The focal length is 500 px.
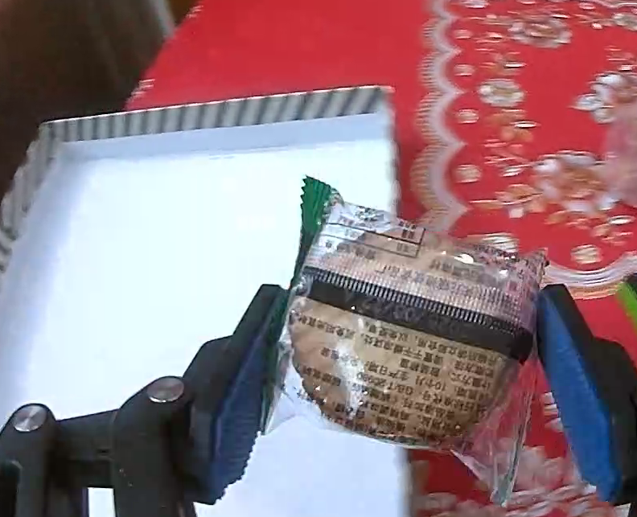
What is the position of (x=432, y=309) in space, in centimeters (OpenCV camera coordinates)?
(2.4, 1.1, 10.2)

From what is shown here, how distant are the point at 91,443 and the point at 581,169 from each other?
25.2 centimetres

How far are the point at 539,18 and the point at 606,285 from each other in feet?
0.741

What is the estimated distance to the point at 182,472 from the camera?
0.074 m

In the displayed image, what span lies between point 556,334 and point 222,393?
0.068 metres

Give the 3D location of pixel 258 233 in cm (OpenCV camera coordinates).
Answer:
(-3.0, -1.2, 24.9)

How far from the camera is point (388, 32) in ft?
1.070

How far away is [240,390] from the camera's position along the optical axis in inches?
3.52

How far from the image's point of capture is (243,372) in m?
0.091

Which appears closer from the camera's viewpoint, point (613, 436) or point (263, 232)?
point (613, 436)

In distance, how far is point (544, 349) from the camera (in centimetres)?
10.3

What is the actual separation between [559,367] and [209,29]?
1.231 ft

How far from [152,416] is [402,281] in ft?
0.191

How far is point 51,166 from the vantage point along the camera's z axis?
0.282 meters

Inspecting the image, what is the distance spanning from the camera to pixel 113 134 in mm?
278

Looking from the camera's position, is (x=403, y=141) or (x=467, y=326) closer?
(x=467, y=326)

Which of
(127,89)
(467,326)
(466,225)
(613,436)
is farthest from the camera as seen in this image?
(127,89)

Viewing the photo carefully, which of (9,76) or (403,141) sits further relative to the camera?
(9,76)

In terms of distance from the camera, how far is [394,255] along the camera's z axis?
0.108 m

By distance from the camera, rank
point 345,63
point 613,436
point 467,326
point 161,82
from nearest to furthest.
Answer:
point 613,436 < point 467,326 < point 345,63 < point 161,82

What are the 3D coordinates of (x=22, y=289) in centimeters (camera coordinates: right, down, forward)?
(-17.4, 2.5, 25.1)

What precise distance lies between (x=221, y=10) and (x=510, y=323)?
1.265 ft

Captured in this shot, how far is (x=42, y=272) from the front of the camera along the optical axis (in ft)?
0.846
